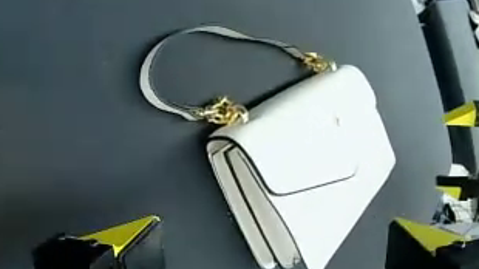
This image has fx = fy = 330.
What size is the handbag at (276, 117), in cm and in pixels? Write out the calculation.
Physical span ≈ 22.7 cm
Opposite edges: (214, 26), (351, 228)
Span in pixels = √((351 − 214)² + (228 − 26)²) = 244 px
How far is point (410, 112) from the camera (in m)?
0.604
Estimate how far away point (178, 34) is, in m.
0.257
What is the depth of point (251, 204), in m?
0.254
